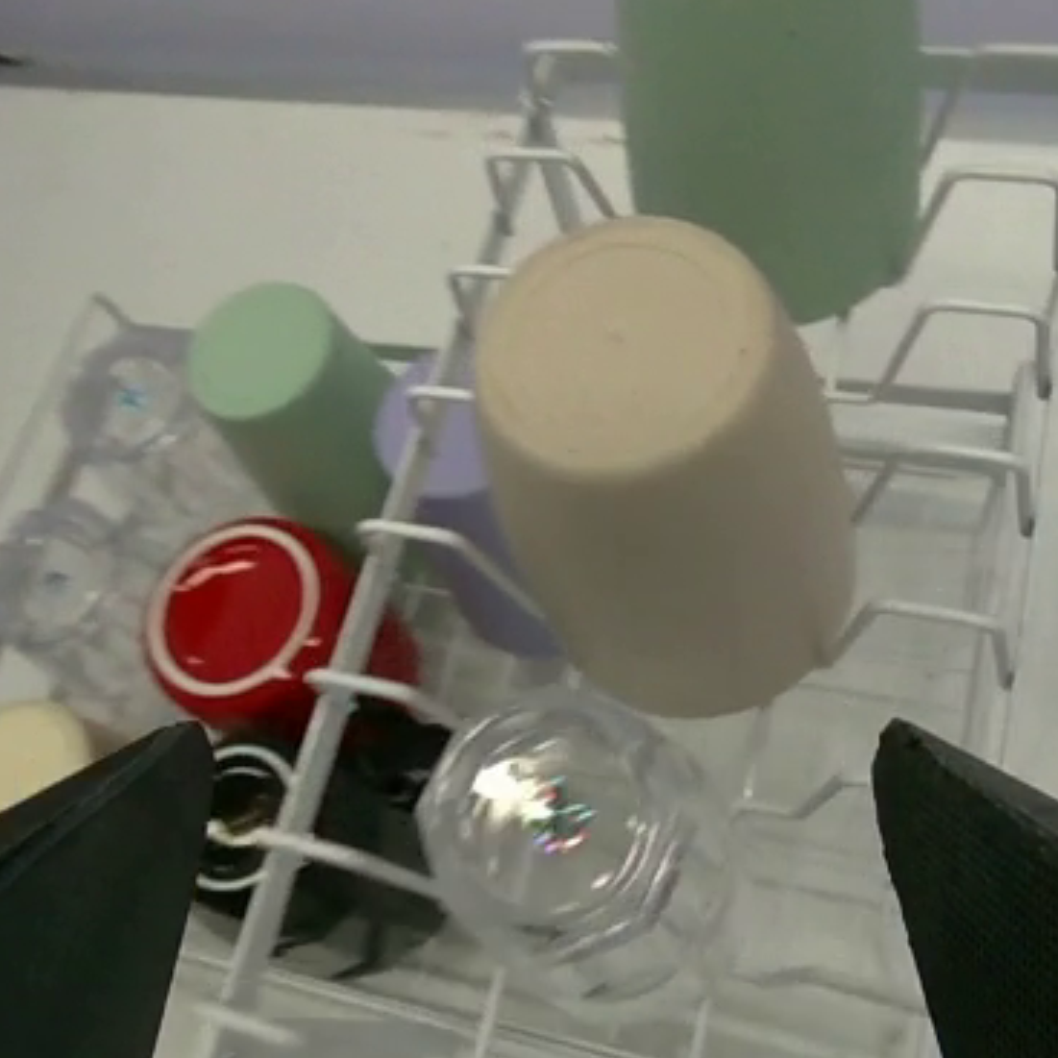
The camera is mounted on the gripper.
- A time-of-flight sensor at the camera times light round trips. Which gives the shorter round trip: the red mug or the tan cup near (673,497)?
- The tan cup
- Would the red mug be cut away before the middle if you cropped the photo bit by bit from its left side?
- Yes
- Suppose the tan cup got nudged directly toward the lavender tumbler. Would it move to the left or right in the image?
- Left
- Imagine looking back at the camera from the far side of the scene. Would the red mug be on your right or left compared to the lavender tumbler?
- Right
